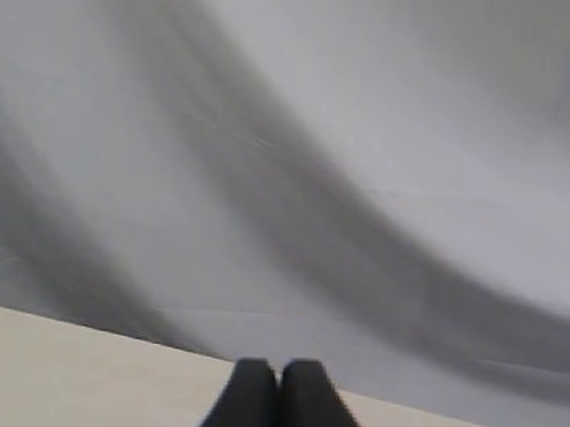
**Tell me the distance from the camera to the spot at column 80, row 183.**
948 millimetres.

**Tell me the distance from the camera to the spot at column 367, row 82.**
872 millimetres.

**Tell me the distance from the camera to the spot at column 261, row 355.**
1046 millimetres.

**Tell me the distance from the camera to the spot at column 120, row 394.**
604 millimetres.

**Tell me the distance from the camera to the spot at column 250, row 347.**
1041 millimetres.

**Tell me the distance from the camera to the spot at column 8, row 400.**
565 millimetres.

